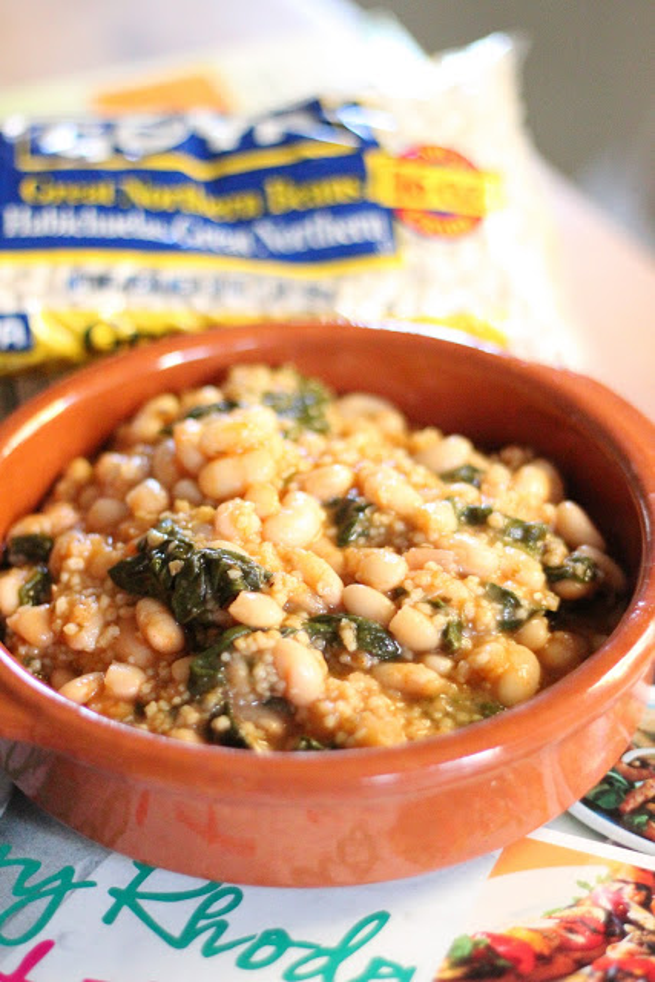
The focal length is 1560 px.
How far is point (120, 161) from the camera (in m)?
0.443
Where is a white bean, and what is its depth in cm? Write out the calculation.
Location: (238, 431)
Edges: (200, 442), (276, 419)
Size in the image = sqrt((276 - 200)^2 + (442 - 419)^2) = 79 px
Real size ≈ 1.7 cm
Distance = focal length * real size / size in the image = 1560 * 1.7 / 79 = 33.6 cm
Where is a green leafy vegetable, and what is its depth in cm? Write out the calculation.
Location: (187, 576)
Edges: (117, 563), (260, 589)
Size in the image = sqrt((260 - 117)^2 + (589 - 563)^2) = 145 px
Real size ≈ 2.9 cm
Distance = focal length * real size / size in the image = 1560 * 2.9 / 145 = 31.2 cm
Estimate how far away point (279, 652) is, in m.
0.303
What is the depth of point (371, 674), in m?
0.313
